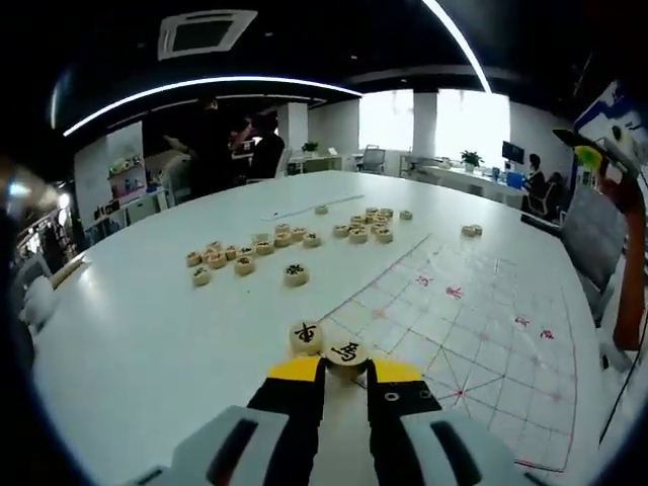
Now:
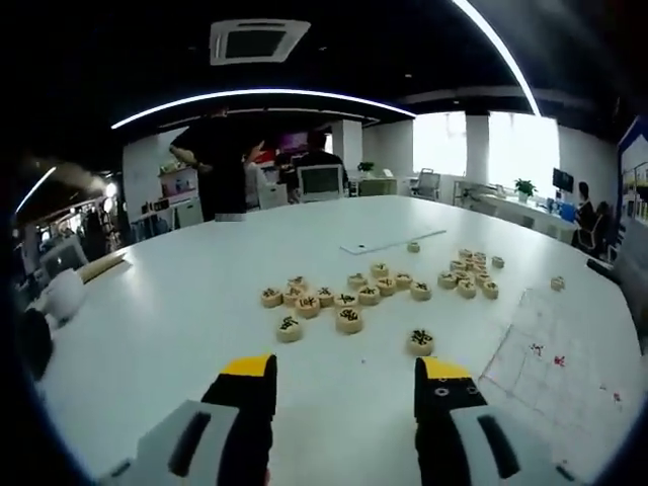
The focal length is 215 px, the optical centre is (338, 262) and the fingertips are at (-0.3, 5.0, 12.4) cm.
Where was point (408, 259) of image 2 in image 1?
[314, 219]
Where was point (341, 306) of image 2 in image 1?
[240, 256]
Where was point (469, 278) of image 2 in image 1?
[363, 228]
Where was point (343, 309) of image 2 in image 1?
[241, 257]
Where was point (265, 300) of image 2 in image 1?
[189, 260]
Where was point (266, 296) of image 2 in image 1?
[189, 257]
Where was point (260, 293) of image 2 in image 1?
[187, 258]
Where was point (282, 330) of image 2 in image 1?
[195, 276]
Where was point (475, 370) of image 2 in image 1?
[344, 295]
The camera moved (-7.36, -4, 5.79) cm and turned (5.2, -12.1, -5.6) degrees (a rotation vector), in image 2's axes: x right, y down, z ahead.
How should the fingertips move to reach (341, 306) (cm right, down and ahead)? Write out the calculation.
Match in image 1: (240, 256)
Lens distortion: too large to triangulate
Estimated depth: about 22.3 cm
Right of the camera = (x - centre x) * depth / focal length = (341 - 338) * 22.3 / 215 = 0.3 cm
Down from the camera = (y - centre y) * depth / focal length = (306 - 262) * 22.3 / 215 = 4.6 cm
Offset = (right, down, depth) - fingertips = (0.3, 4.6, 22.3) - (-0.3, 5.0, 12.4) = (0.6, -0.4, 9.9) cm
Between the fingers? no
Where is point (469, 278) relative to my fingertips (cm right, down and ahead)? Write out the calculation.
Match in image 1: (363, 228)
Lens distortion: too large to triangulate
Estimated depth: about 26.7 cm
Right of the camera: about 18.8 cm
Down from the camera: about 2.3 cm
Offset = (right, down, depth) - fingertips = (18.8, 2.3, 26.7) - (-0.3, 5.0, 12.4) = (19.1, -2.7, 14.3) cm
Between the fingers? no
